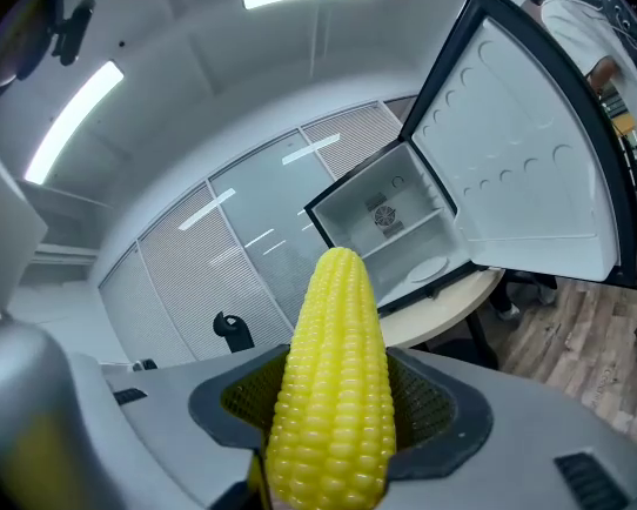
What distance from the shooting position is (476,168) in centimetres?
25.9

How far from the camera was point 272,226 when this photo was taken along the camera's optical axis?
163.5cm

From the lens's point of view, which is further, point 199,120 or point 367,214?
point 199,120

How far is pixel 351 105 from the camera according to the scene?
173.3 cm

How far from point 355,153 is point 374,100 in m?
0.89

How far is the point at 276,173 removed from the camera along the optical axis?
1.69 metres

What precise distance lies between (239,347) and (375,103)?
2.90 metres

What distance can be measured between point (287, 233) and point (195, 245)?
0.96 m

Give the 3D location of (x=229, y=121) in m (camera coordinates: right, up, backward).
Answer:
(-1.071, 1.566, -1.740)

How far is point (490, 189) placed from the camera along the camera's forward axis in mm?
250

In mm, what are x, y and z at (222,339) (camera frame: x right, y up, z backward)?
(-954, -809, -1550)

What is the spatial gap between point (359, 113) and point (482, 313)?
7.872ft

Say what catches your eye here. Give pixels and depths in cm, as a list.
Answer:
- corn [334,377]: 7.1 cm

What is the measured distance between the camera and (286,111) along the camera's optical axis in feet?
5.75

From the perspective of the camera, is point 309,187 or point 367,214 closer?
point 367,214

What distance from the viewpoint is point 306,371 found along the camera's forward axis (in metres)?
0.08

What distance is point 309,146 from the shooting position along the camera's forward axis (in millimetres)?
1717

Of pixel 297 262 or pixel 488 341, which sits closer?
pixel 488 341
